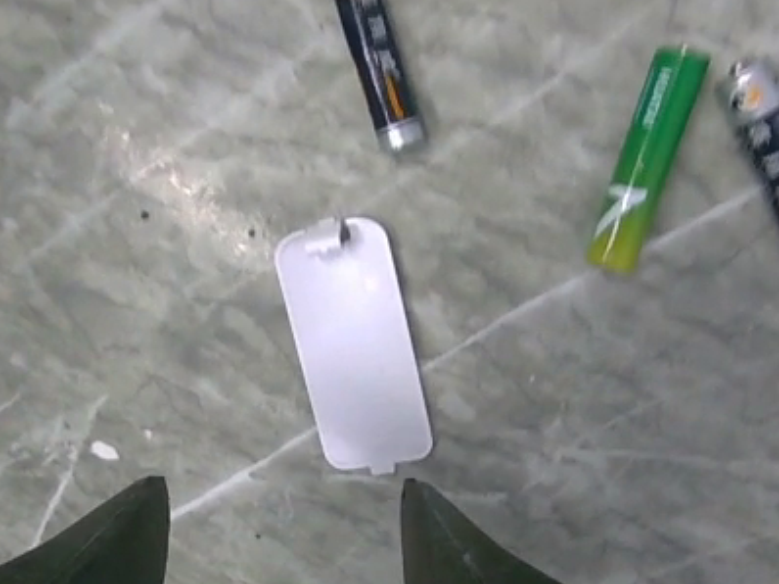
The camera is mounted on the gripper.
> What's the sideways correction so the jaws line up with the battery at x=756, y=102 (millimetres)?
90 right
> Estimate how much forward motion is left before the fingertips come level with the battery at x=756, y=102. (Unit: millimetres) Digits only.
55
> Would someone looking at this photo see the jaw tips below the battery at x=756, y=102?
yes
